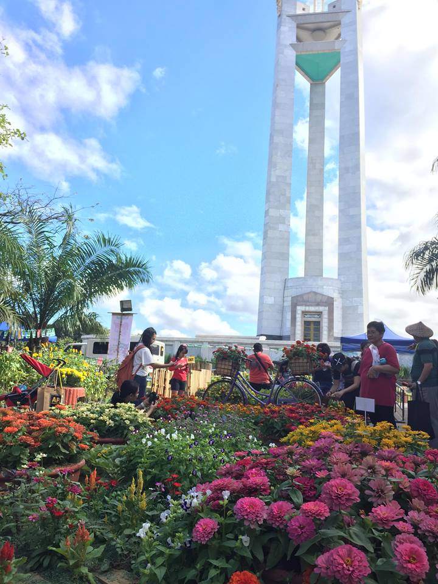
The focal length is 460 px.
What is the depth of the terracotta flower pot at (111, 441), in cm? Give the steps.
Endpoints: (96, 441), (126, 441)
Physical size ≈ 35.5 cm
Apparent size = 126 - 96 = 30 px
Depth = focal length · physical size / apparent size = 460 · 35.5 / 30 = 544.3 cm
